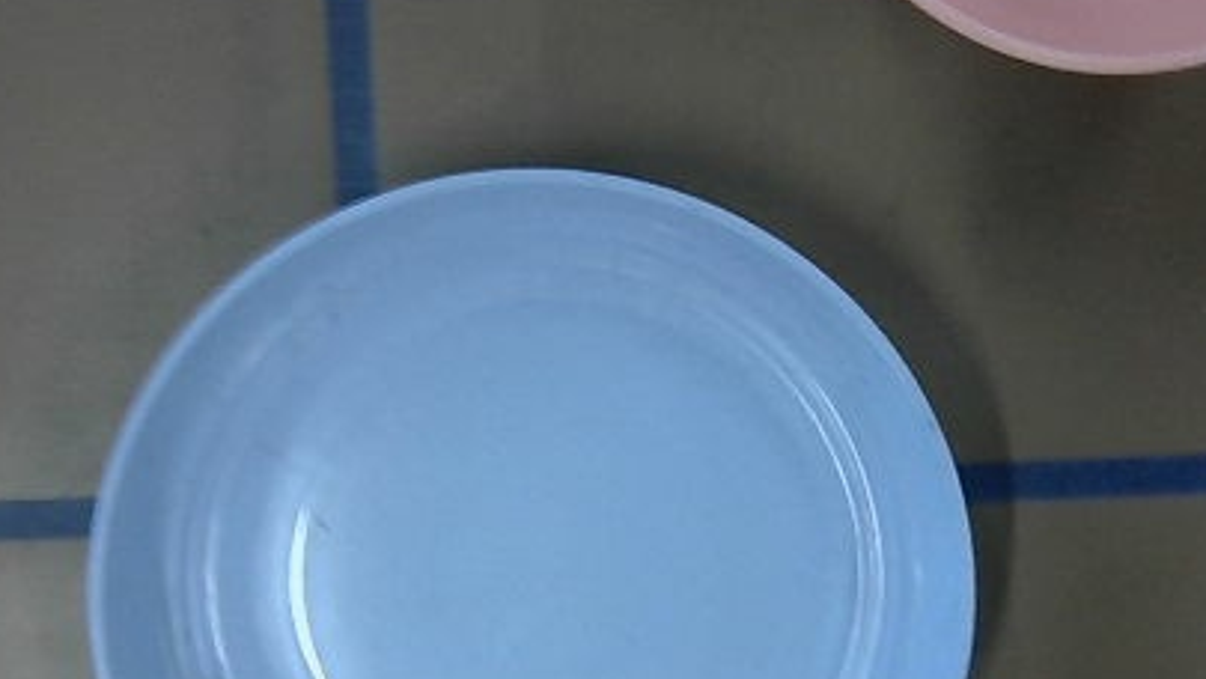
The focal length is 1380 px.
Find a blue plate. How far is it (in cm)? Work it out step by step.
Pixel: (528, 552)
Opposite edges: (90, 592), (972, 592)
Span in pixels = 972 - 90 = 882 px
Real span: about 20.4 cm
Distance = focal length * real span / span in pixels = 1380 * 20.4 / 882 = 31.9 cm
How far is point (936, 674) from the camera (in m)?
0.327
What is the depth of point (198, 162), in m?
0.324
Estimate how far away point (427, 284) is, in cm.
31.8
